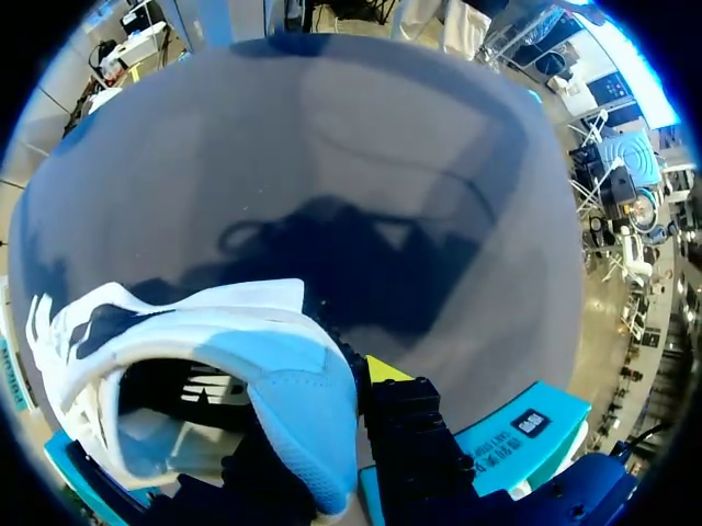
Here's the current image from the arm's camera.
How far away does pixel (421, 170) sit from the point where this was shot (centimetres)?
24.1 centimeters.
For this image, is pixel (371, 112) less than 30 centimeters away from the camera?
Yes.
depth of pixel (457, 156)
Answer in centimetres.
25.3 centimeters.
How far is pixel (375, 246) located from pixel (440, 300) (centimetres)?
9.8 centimeters.
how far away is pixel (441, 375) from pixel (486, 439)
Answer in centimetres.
14.5 centimeters.
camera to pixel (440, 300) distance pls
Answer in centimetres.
24.6 centimeters.
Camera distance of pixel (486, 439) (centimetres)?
22.0 centimeters.
